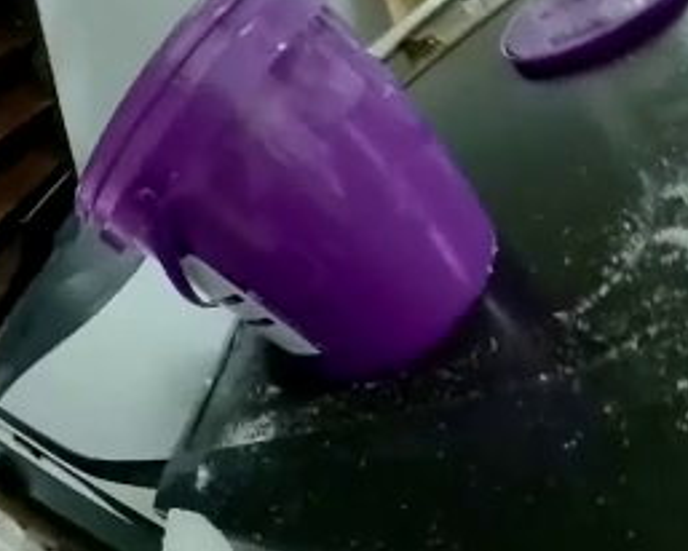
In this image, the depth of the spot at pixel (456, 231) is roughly 189 mm.
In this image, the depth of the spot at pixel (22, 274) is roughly 520 mm.
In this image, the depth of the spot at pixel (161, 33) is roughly 1260 mm.
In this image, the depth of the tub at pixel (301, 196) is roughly 154 mm.
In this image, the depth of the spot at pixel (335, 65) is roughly 147 mm.
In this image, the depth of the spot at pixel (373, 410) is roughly 198 mm.
